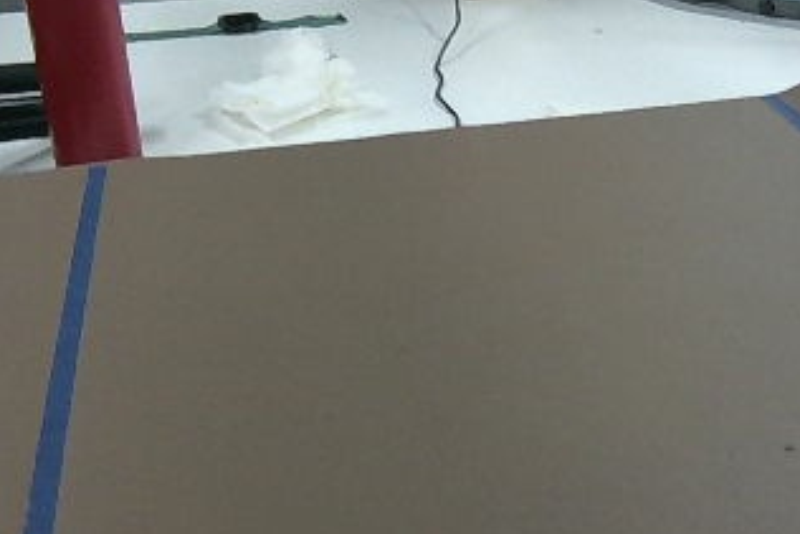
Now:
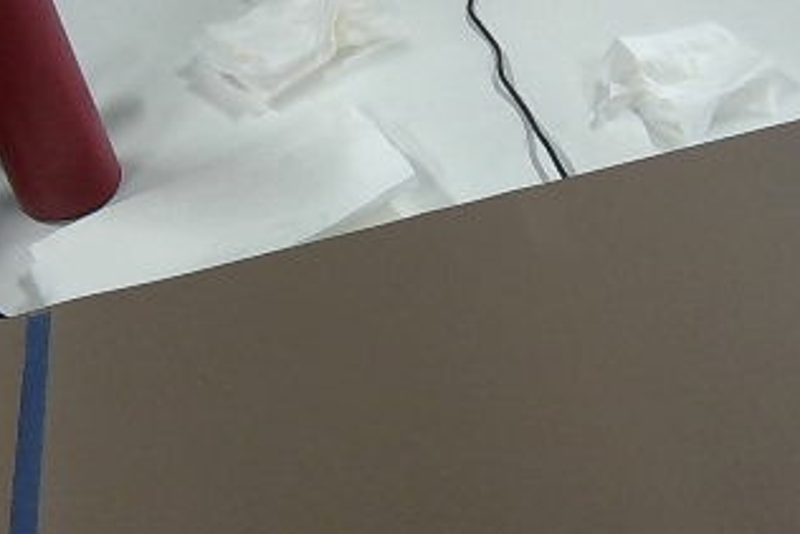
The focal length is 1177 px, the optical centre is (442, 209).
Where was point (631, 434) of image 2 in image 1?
[532, 236]
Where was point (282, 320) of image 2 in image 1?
[282, 178]
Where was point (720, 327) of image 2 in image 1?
[602, 194]
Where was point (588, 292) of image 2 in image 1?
[510, 175]
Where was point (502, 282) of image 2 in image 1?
[448, 168]
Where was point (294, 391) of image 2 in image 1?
[289, 210]
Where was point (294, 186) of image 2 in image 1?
hidden
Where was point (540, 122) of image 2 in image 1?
hidden
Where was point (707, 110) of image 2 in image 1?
hidden
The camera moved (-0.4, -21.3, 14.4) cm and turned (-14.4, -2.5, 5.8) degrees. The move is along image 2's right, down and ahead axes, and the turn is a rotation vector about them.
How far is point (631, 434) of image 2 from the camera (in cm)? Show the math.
Match in image 1: (532, 236)
Lens distortion: small
With the camera's turn undone = (532, 236) rotated by (14.4, 2.5, -5.8) degrees = (574, -77)
Parallax in y = -77 − 434 = -511 px
Pixels from centre = -77 − 209 = -286 px
Depth = (focal length × move down − pixels from centre × move ahead) ÷ parallax = (1177 × (-21.3) − (-286) × 14.4) ÷ (-511) = (-25070.1 − (-4118.4)) ÷ (-511) = -20951.7 ÷ (-511) = 41.0 cm
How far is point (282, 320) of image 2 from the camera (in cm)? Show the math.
Match in image 1: (282, 178)
Lens distortion: small
With the camera's turn undone = (282, 178) rotated by (14.4, 2.5, -5.8) degrees = (311, -110)
Parallax in y = -110 − 320 = -430 px
Pixels from centre = -110 − 209 = -319 px
Depth = (focal length × move down − pixels from centre × move ahead) ÷ parallax = (1177 × (-21.3) − (-319) × 14.4) ÷ (-430) = (-25070.1 − (-4593.6)) ÷ (-430) = -20476.5 ÷ (-430) = 47.6 cm
